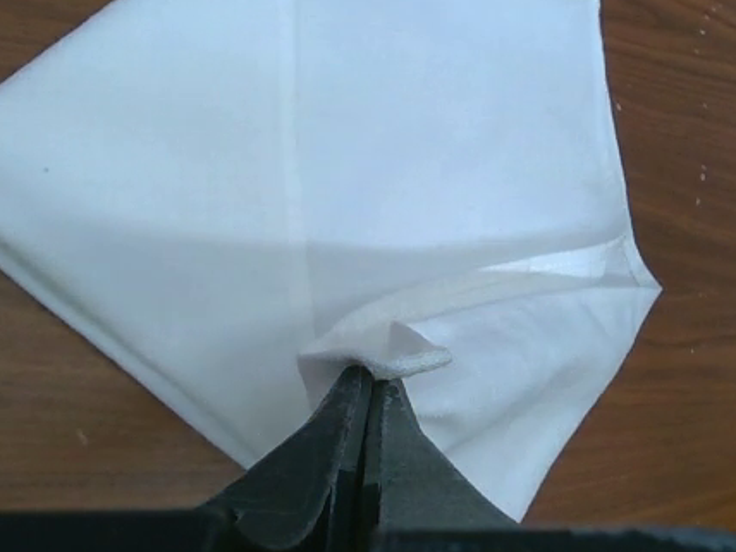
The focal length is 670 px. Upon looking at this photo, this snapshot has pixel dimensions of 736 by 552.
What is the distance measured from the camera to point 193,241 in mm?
270

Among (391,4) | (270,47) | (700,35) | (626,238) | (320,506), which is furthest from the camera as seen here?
(700,35)

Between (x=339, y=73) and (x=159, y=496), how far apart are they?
19.6 cm

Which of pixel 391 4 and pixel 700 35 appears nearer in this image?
pixel 391 4

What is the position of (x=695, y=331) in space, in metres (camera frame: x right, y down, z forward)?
(0.204, 0.034, 0.404)

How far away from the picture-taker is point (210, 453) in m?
0.265

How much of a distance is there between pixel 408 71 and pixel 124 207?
5.97 inches

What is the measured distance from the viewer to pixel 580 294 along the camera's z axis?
345mm

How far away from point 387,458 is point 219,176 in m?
0.206

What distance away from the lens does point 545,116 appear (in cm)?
36.8

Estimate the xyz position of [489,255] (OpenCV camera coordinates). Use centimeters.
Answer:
(6.2, -1.0, 33.7)

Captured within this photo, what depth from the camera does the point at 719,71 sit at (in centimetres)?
45.3

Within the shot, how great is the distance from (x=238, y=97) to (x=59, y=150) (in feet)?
0.244

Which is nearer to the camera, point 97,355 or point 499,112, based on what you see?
point 97,355

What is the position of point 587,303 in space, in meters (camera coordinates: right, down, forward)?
(0.116, 0.014, 0.346)

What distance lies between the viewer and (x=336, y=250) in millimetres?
298

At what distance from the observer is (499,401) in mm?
285

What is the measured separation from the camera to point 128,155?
0.864 feet

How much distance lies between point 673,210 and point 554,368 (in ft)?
0.527

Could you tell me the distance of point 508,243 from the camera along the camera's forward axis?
343 millimetres

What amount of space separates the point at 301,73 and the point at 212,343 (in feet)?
0.414

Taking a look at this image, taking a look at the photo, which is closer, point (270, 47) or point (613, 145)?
point (270, 47)

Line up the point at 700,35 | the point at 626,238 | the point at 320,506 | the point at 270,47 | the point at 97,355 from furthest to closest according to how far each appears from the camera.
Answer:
the point at 700,35 > the point at 626,238 > the point at 270,47 > the point at 97,355 > the point at 320,506
